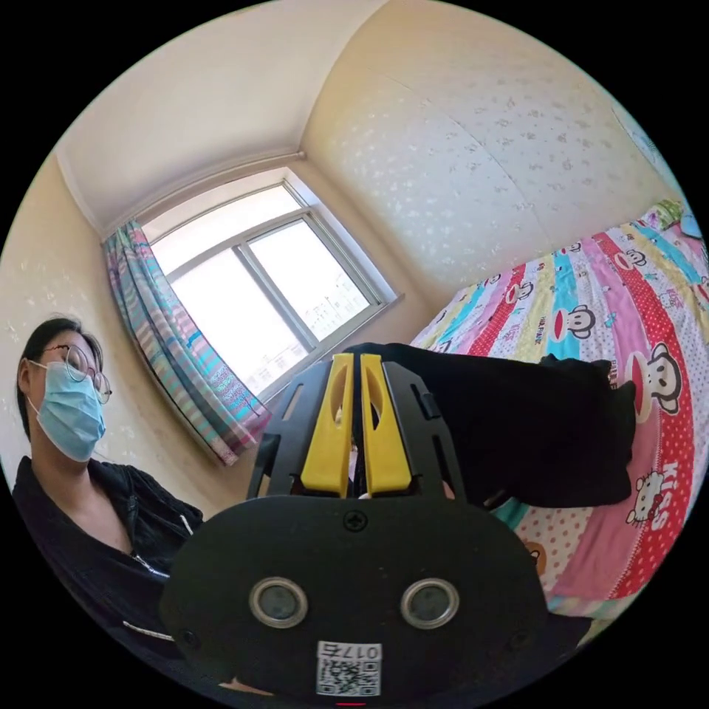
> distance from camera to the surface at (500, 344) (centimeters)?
70.3 centimeters
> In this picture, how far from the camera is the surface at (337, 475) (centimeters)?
6.1 centimeters
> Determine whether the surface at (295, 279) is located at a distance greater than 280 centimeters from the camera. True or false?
False
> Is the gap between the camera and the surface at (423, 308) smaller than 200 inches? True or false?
True
